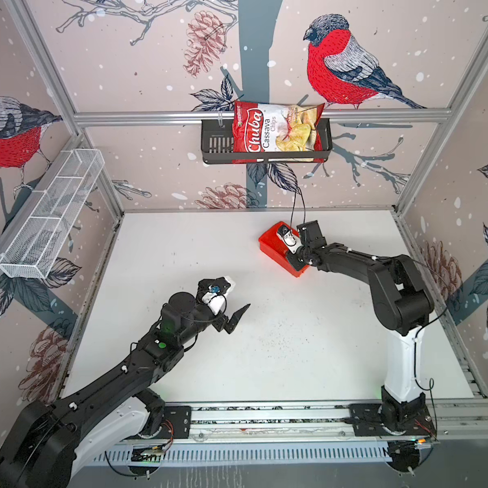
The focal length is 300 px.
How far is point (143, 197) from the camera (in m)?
1.23
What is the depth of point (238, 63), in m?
0.86
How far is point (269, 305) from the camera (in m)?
0.95
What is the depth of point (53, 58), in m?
0.82
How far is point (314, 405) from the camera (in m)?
0.78
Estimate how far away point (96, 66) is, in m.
0.85
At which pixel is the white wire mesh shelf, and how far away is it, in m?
(32, 253), 0.707 m
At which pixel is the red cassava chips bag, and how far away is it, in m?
(259, 127), 0.889 m
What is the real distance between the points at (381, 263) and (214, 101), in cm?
70.3
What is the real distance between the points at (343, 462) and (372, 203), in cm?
93.3
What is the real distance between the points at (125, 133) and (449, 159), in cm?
110.7
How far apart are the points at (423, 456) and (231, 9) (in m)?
1.20
